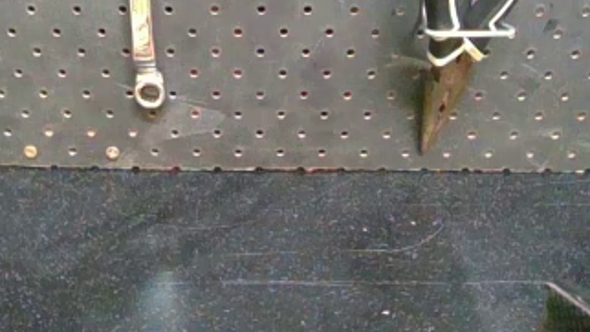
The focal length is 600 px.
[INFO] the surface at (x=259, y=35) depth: 13 inches
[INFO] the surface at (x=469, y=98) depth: 14 inches
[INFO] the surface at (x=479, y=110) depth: 15 inches
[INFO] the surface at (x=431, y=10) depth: 12 inches
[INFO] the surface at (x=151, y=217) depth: 13 inches
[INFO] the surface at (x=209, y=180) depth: 15 inches
